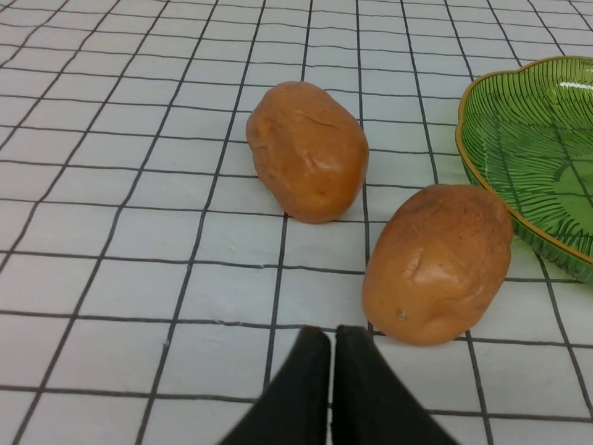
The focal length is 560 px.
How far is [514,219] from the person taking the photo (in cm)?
29.8

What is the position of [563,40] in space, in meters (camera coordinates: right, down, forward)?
(0.272, -0.185, 0.561)

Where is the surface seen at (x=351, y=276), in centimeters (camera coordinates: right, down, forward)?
(3.0, 3.0, 30.6)

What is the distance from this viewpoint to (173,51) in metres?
0.493

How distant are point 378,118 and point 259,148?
0.133m

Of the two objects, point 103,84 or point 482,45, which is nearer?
point 103,84

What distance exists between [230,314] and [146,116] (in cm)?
19.5

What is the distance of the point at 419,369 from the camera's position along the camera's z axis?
0.869 ft

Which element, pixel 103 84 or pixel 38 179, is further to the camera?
pixel 103 84

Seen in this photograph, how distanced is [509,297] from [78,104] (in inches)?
12.92

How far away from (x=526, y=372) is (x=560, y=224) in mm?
114

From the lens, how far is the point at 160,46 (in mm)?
500

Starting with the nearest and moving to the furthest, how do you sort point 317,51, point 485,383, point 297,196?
point 485,383 → point 297,196 → point 317,51

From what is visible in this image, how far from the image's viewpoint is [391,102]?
0.447m

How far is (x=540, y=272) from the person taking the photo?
0.314m

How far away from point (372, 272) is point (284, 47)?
322 mm

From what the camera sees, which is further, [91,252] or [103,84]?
[103,84]

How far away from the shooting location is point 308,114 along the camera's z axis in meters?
0.322

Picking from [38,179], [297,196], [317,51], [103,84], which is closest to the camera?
[297,196]

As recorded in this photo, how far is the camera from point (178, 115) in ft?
1.368

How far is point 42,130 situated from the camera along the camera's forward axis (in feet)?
1.293

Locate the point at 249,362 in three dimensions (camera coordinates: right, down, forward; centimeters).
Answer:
(-2.2, 6.6, 26.3)

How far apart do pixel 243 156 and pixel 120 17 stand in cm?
25.1
